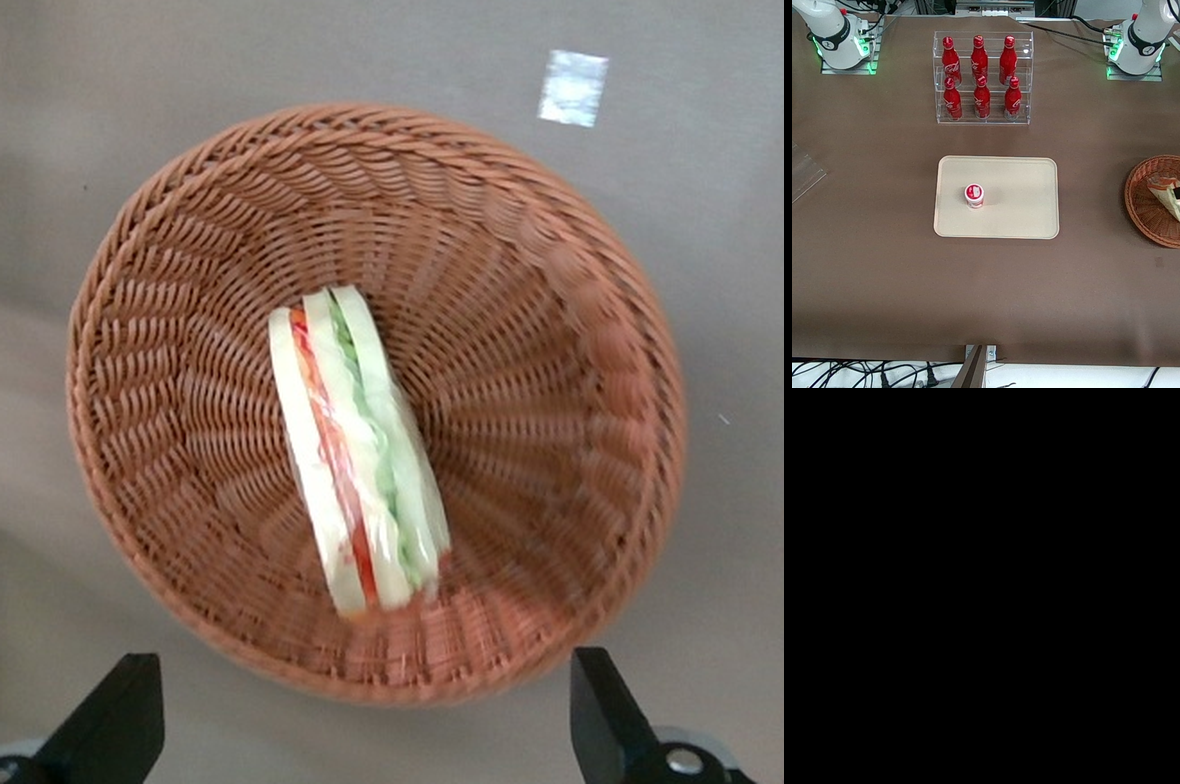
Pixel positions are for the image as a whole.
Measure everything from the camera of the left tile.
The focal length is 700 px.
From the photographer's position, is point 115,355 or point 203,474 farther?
point 203,474

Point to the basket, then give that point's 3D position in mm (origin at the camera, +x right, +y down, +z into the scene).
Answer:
(551,235), at (68, -66, 292)

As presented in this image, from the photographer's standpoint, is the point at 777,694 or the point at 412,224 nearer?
the point at 412,224

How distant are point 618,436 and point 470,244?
0.378ft

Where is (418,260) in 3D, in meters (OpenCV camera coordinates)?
(0.013, -0.064, 0.340)

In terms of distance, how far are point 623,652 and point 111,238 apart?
348mm

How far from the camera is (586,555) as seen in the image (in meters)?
0.335

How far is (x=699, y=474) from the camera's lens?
355mm

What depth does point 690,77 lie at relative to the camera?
0.308 metres

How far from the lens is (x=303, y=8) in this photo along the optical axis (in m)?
0.331

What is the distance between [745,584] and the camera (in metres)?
0.367

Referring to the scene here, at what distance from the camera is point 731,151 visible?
31.3 centimetres

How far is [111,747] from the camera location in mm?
123

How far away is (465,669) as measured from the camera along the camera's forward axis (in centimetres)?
35.4

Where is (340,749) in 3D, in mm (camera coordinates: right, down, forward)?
(-33, 234, 450)

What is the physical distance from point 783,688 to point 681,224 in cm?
26.6

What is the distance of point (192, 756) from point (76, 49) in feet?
1.449

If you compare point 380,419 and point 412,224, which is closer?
point 380,419

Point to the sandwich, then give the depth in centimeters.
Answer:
[355, 458], 28.8 centimeters
